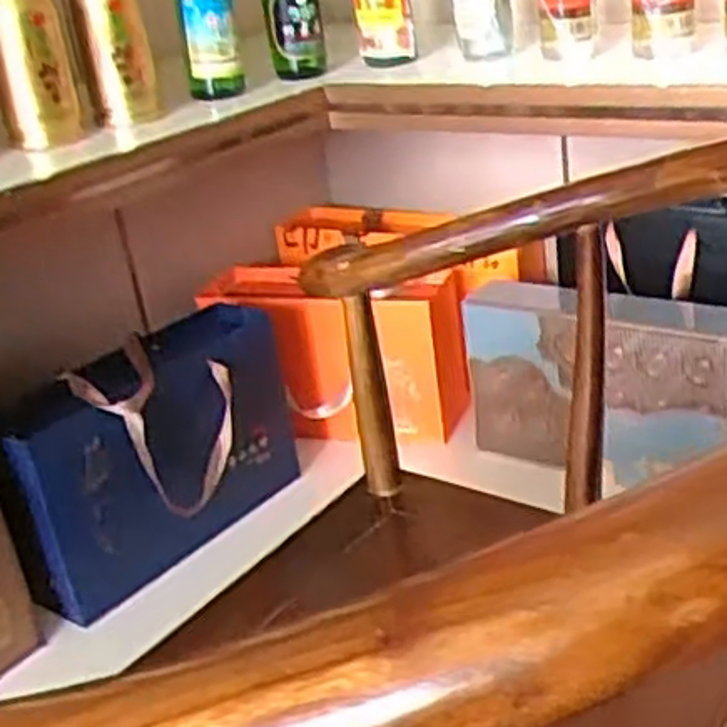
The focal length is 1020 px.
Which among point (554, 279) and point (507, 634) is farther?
point (554, 279)

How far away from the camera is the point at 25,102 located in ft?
3.385

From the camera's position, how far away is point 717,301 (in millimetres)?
1255

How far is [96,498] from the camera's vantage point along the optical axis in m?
1.178

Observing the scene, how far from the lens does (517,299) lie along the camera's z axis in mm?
1308

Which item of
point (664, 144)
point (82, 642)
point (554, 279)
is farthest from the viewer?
point (554, 279)

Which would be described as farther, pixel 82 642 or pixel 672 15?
pixel 82 642

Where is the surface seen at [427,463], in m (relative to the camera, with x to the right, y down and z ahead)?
(0.090, 0.141, 1.443)

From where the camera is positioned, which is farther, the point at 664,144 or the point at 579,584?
the point at 664,144

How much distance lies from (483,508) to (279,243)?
0.862 meters

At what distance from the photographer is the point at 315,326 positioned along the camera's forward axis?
1418 mm

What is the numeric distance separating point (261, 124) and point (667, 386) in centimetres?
57.1

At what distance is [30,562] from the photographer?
1.141 m

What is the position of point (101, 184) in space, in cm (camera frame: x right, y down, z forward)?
(-26.1, -17.9, 103.7)

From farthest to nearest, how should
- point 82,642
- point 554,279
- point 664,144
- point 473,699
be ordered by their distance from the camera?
point 554,279 > point 82,642 > point 664,144 > point 473,699

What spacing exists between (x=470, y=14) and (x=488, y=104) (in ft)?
0.490

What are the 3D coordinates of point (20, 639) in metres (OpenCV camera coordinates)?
(-0.371, 0.299, 1.147)

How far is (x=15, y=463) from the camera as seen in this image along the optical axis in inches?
43.44

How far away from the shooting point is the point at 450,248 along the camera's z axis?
0.765 m

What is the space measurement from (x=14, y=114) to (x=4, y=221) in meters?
0.125

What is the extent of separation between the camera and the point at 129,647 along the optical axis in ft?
4.011

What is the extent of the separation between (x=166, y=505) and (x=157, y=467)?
1.91 inches

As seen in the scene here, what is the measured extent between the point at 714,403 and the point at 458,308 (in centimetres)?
35.3
